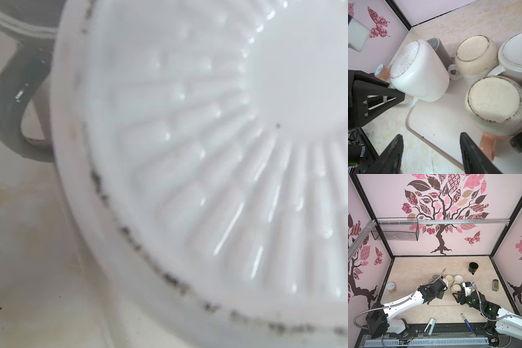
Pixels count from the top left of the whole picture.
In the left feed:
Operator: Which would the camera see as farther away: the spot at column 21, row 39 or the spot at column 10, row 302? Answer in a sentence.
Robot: It would be the spot at column 10, row 302.
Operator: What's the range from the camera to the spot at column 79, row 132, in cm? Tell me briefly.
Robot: 7.3 centimetres from the camera.
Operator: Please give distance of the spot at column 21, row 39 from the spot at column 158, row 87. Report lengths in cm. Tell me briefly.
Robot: Just about 9.6 centimetres.
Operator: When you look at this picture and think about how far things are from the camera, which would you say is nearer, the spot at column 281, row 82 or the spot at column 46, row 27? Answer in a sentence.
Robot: The spot at column 281, row 82 is closer.
